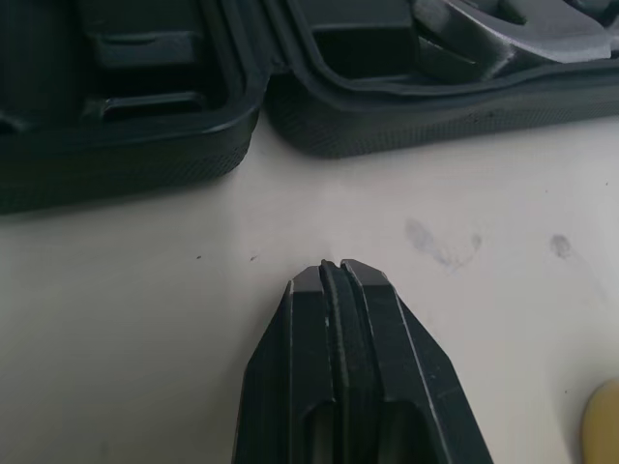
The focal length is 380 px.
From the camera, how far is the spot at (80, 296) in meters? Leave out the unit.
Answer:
0.086
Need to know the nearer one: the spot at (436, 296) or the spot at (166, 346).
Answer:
spot at (166, 346)
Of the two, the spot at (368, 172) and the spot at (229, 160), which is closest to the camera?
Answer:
spot at (229, 160)
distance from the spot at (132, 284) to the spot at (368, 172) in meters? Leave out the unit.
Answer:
0.074
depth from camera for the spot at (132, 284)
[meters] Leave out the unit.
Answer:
0.090
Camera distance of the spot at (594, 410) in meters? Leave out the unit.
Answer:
0.107
